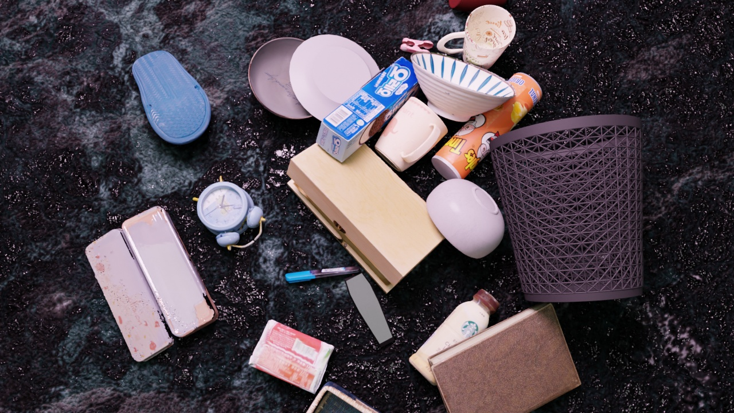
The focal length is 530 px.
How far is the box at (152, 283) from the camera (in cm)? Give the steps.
Opposite edges: (123, 221), (183, 336)
True size ≈ 21.1 cm
Size in pixels = √((183 - 123)² + (336 - 221)²) = 130 px
Depth = focal length × true size / size in pixels = 530 × 21.1 / 130 = 86.0 cm
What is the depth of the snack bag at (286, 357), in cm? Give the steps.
Opposite edges: (257, 342), (325, 372)
True size ≈ 11.5 cm
Size in pixels = √((325 - 257)² + (372 - 342)²) = 74 px
Depth = focal length × true size / size in pixels = 530 × 11.5 / 74 = 82.4 cm
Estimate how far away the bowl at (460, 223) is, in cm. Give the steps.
Opposite edges: (435, 186), (496, 247)
True size ≈ 13.3 cm
Size in pixels = √((496 - 435)² + (247 - 186)²) = 86 px
Depth = focal length × true size / size in pixels = 530 × 13.3 / 86 = 82.0 cm
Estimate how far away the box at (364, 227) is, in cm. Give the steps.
Opposite edges: (310, 145), (418, 263)
True size ≈ 26.1 cm
Size in pixels = √((418 - 310)² + (263 - 145)²) = 160 px
Depth = focal length × true size / size in pixels = 530 × 26.1 / 160 = 86.5 cm
